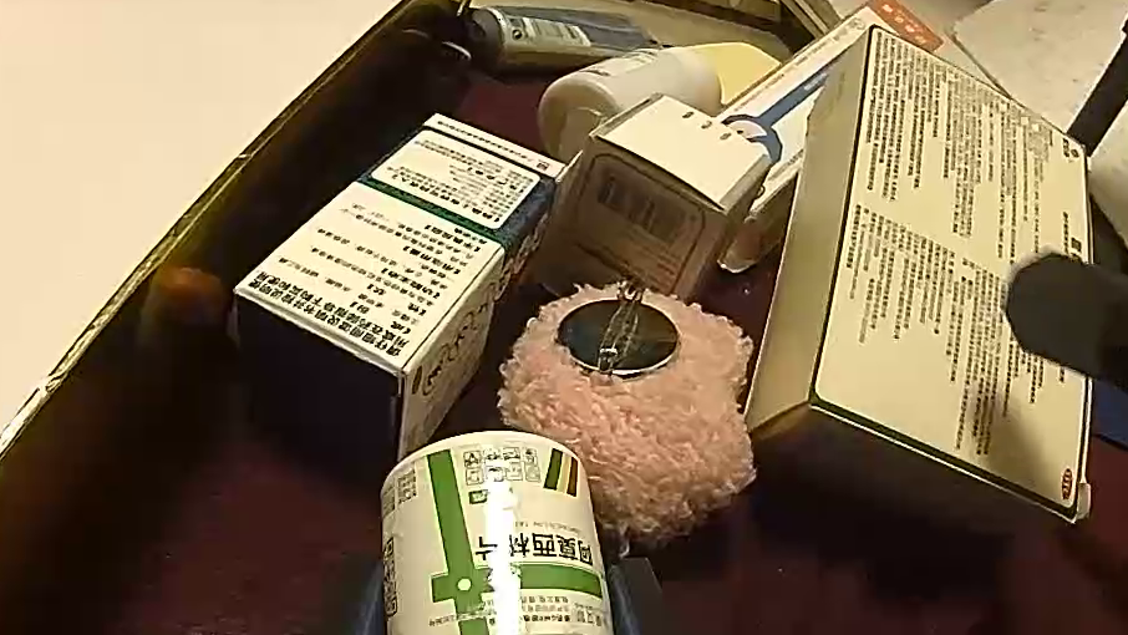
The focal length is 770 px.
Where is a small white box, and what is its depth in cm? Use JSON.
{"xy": [654, 184], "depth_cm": 14.4}
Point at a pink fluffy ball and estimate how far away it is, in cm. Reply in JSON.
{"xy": [629, 409], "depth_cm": 13.4}
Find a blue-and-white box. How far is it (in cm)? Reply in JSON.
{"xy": [380, 284], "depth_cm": 13.6}
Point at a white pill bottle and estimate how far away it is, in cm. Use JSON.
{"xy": [498, 595], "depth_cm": 9.4}
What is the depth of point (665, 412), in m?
0.133
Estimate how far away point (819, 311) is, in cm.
13.0
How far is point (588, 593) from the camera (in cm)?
9.9
